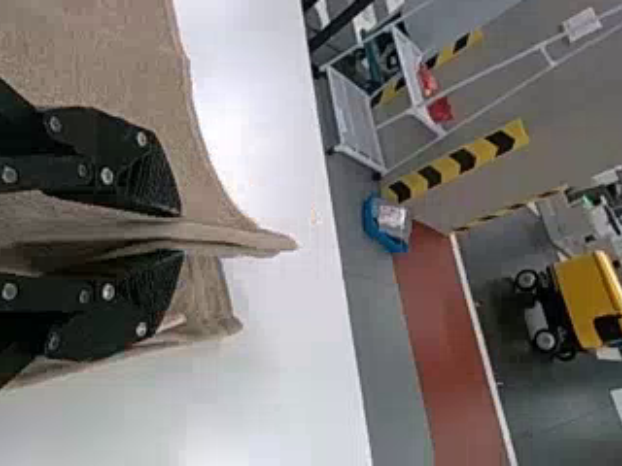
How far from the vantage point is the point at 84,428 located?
8.60 inches

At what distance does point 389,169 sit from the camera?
2.322 meters

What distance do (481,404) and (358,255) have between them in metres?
1.219

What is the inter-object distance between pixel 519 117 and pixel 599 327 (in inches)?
86.03

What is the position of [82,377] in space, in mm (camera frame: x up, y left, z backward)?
(-77, 121, -226)

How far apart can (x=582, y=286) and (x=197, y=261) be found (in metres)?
3.837

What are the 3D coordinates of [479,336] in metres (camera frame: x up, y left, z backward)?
(-0.679, -1.099, -2.716)

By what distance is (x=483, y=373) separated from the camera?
254.0cm

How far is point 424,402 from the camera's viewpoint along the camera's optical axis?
6.381ft

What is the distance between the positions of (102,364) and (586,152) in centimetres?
244.2

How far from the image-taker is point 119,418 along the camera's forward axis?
0.761ft

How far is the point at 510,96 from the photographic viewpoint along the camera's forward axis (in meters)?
1.956

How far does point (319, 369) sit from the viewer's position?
35.6cm

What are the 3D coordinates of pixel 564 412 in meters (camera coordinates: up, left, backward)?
(-1.504, -2.121, -3.434)

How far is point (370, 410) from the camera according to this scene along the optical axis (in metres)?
1.642

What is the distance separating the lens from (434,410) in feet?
6.524

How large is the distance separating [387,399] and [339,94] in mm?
1536

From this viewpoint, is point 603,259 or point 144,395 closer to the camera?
point 144,395

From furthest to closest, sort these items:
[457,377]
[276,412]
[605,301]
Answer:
[605,301] → [457,377] → [276,412]

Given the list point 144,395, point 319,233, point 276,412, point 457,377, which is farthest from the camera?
point 457,377

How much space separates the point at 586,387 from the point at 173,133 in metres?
5.141

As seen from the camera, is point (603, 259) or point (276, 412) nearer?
point (276, 412)

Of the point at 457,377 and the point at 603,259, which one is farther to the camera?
the point at 603,259
